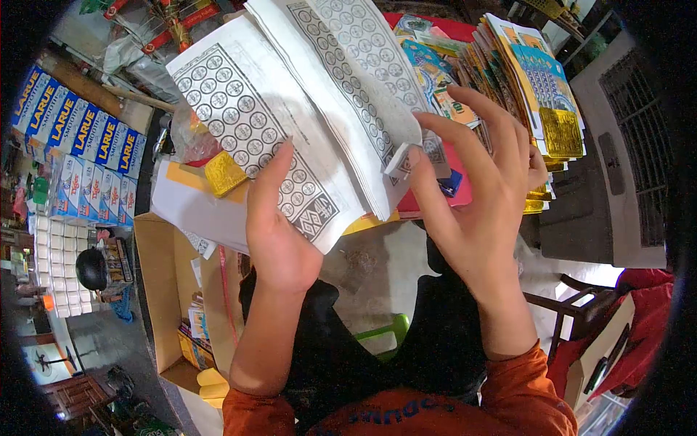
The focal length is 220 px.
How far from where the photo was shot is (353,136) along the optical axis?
0.158m

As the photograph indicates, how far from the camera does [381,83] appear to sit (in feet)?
0.509

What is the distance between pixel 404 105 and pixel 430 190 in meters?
0.077

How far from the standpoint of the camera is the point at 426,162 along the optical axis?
5.89 inches

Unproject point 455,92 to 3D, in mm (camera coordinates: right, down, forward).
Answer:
(89, -97, 135)

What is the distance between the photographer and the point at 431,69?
27.0 centimetres

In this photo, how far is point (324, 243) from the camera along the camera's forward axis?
0.665ft

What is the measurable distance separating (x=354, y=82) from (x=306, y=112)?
0.053 metres

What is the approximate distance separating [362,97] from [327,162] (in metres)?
0.063

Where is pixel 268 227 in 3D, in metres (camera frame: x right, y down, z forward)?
(-0.048, 0.005, 0.144)

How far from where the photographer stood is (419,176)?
0.150 m

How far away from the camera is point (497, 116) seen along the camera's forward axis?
11.4 cm

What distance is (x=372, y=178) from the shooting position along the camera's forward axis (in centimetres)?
17.7

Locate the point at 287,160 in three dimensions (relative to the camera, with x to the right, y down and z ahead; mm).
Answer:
(-35, -38, 142)

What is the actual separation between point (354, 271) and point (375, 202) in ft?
1.945

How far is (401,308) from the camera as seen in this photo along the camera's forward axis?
28.57 inches
